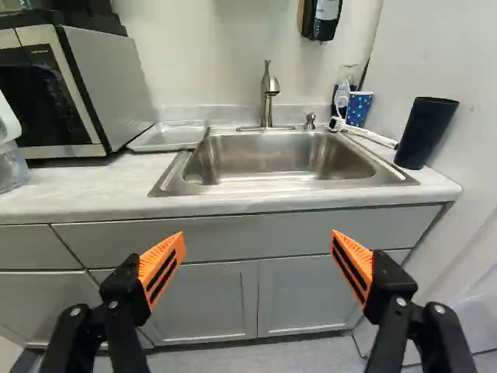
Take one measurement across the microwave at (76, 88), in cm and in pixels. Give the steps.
Physical span: about 30.1 cm
Edges: (75, 27), (79, 156)
Span in the image = sqrt((79 - 75)^2 + (156 - 27)^2) = 129 px
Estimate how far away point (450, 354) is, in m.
0.08
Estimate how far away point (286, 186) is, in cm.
42.7
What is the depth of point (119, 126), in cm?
55.8
